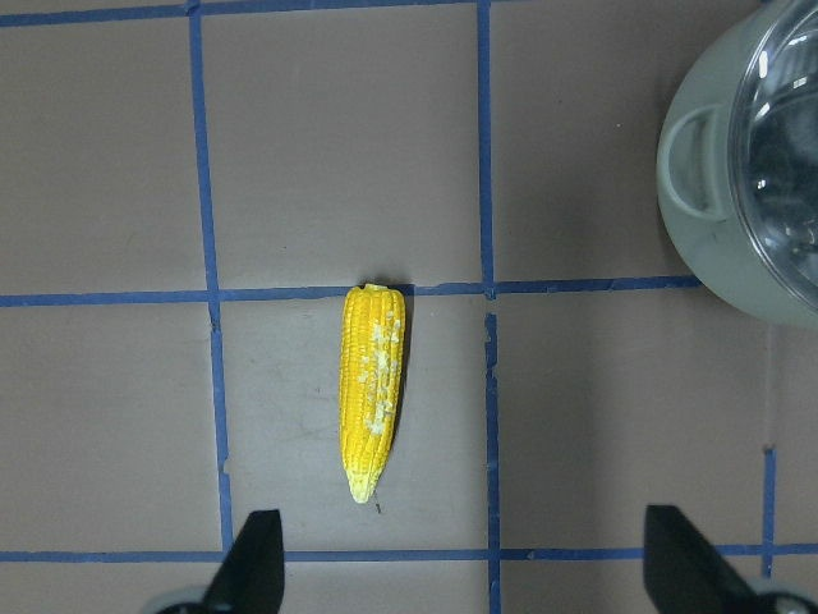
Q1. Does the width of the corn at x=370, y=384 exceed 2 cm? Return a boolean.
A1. true

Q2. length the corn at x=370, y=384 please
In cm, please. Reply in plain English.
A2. At its longest, the corn at x=370, y=384 measures roughly 18.4 cm.

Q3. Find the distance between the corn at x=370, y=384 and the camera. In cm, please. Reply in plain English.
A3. The camera is separated from the corn at x=370, y=384 by 46.7 cm.

